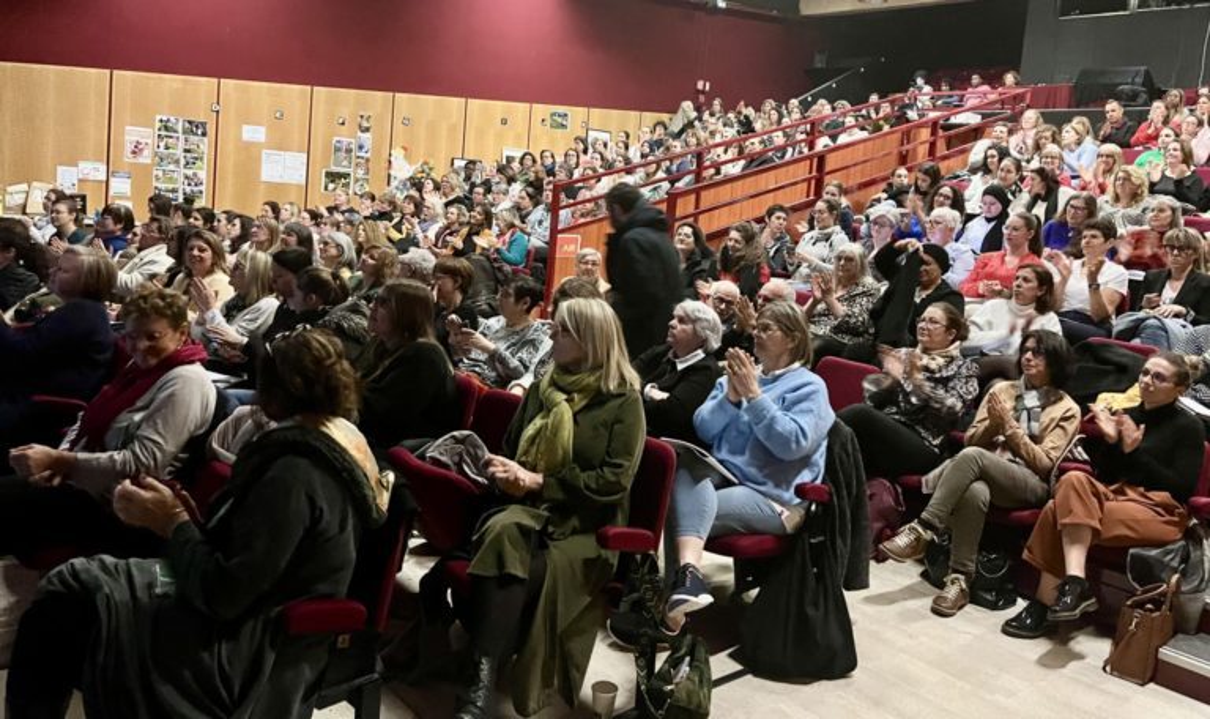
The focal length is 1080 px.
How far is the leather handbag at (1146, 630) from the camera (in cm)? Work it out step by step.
Opposite edges: (1174, 574), (1137, 684)
True size ≈ 37.0 cm
Apparent size = √((1174 - 1137)² + (684 - 574)²) = 116 px
Depth = focal length · true size / apparent size = 1080 · 37.0 / 116 = 344.5 cm
